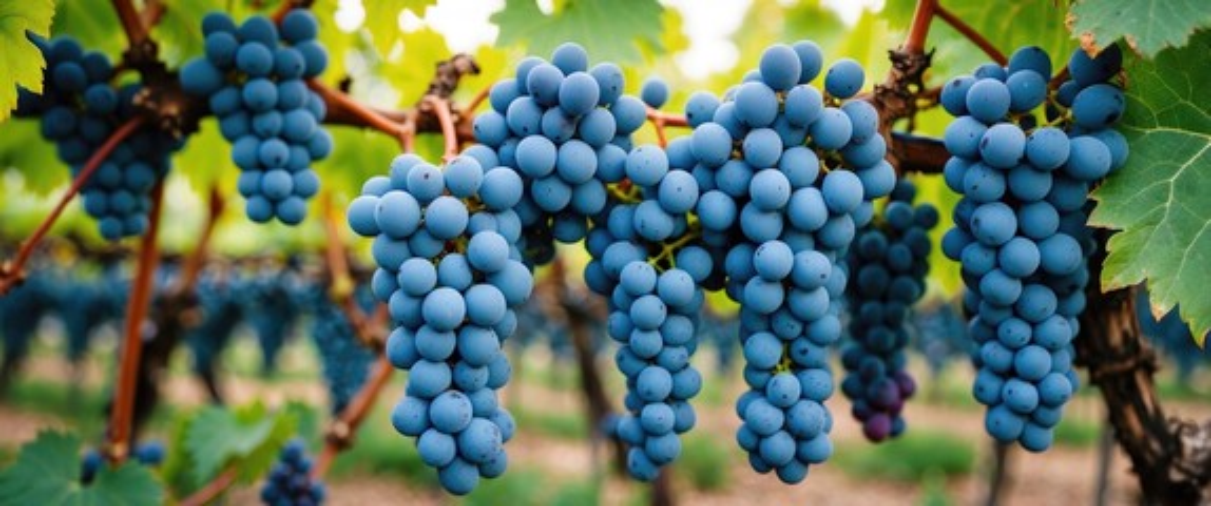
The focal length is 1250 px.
Now determine: the hanging grape bunch located at (x=1026, y=224) or the brown branch located at (x=136, y=334), which is farther from the camera?
The brown branch is farther.

Now determine: the spot at pixel (x=549, y=154) or the green leaf located at (x=237, y=441), which is farther from the camera?
The green leaf located at (x=237, y=441) is farther.

Now determine: the ripe grape bunch located at (x=787, y=232) or the spot at pixel (x=336, y=110), which is farther from the camera?
The spot at pixel (x=336, y=110) is farther.

Now determine: the spot at pixel (x=895, y=300) or the spot at pixel (x=205, y=152), which is farther from the camera?
The spot at pixel (x=205, y=152) is farther.

